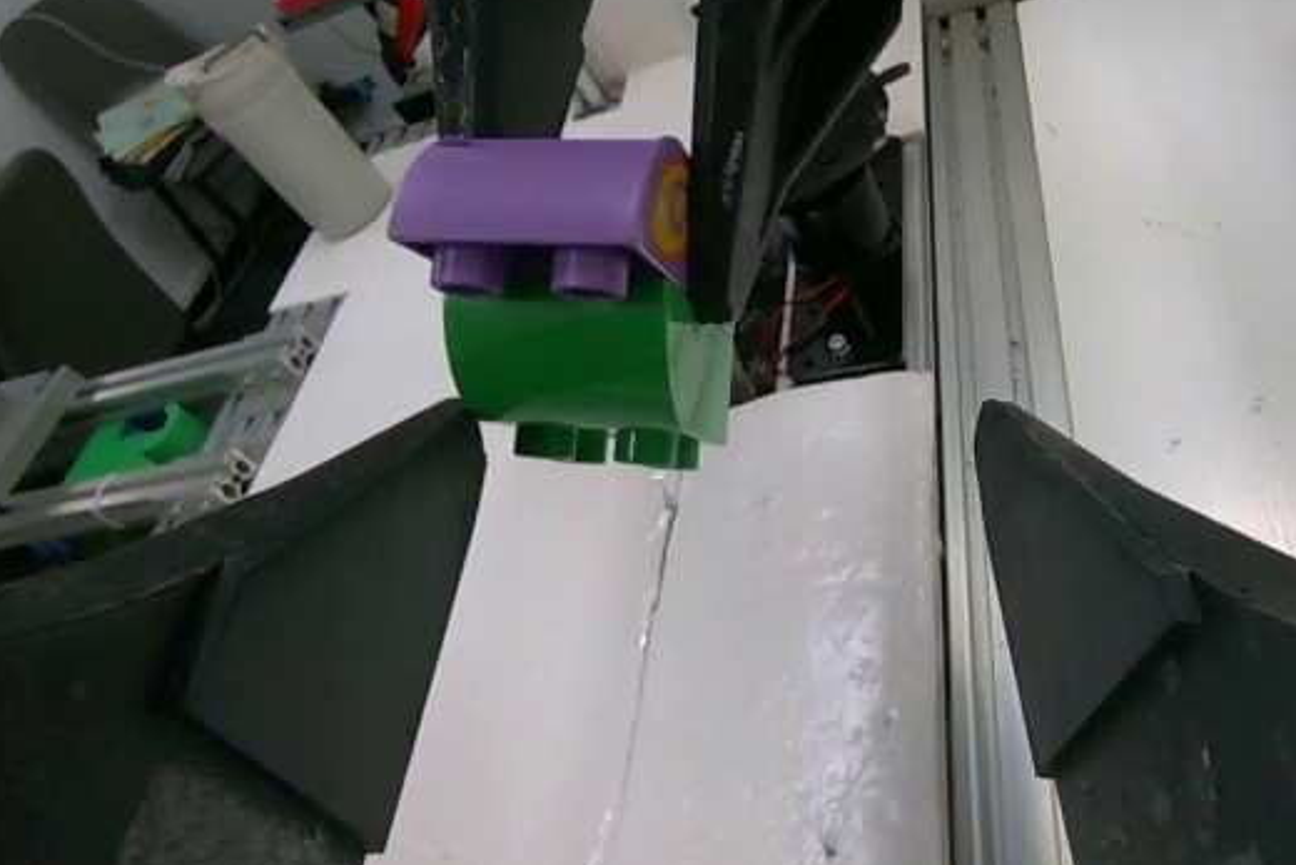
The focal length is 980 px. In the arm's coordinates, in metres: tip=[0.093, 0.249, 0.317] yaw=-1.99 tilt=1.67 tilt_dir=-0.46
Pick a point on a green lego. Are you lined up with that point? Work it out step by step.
Green lego: at (574, 370)
Spot straight below the gripper: (725, 420)
Gap right in the image ≈ -0.008 m
Gap up in the image ≈ -0.012 m, after correcting for the viewing angle (in raw pixels, the point is above the landing spot)
Image right, in the arm's axes = (cos(yaw), sin(yaw)) = (cos(-1.99), sin(-1.99)) = (-0.407, -0.913)
Image up, in the arm's axes = (-sin(yaw), cos(yaw)) = (0.913, -0.407)
Move = gap right × image right + gap up × image up = -0.008 × (-0.407, -0.913) + (-0.012) × (0.913, -0.407) = (-0.008, 0.012) m
Goal = tip + move = (0.093, 0.249) + (-0.008, 0.012) = (0.085, 0.261) m
Distance to move = √((-0.008)² + 0.012²) = 0.014 m
Lined up (within 0.02 m)? 0.014 < 0.02, so yes
